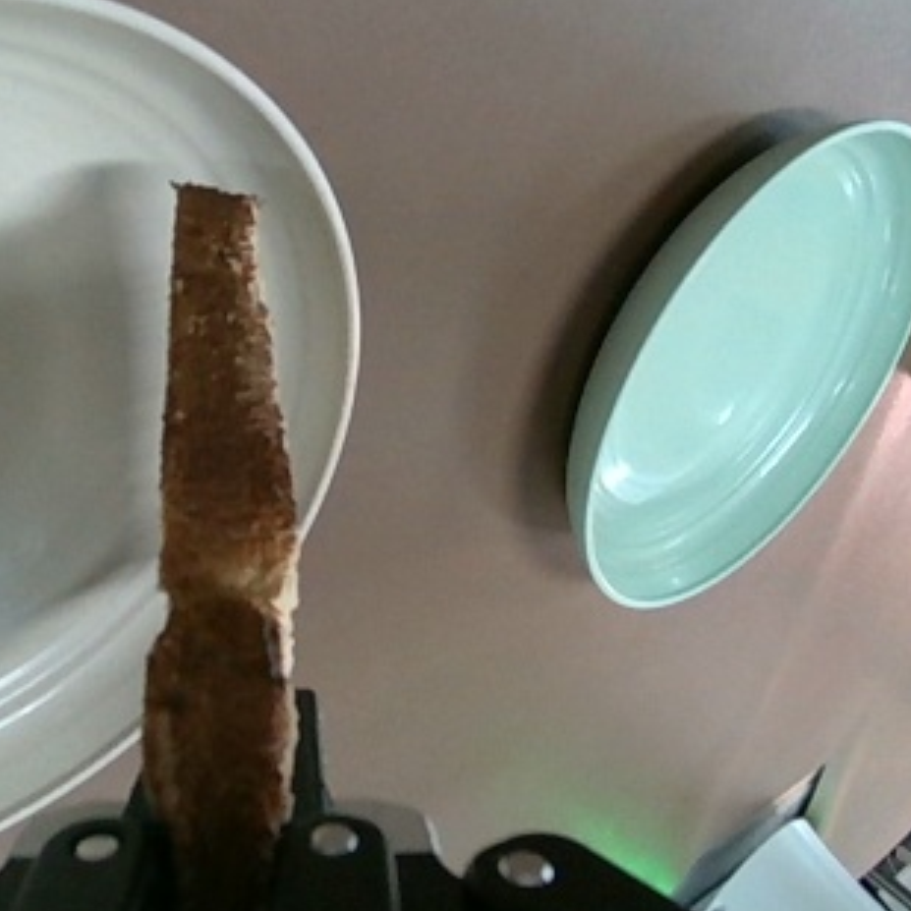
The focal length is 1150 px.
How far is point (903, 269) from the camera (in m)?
0.455
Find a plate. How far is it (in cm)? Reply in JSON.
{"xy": [756, 343], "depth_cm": 44.6}
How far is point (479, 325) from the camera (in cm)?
33.8
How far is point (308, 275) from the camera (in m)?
0.260
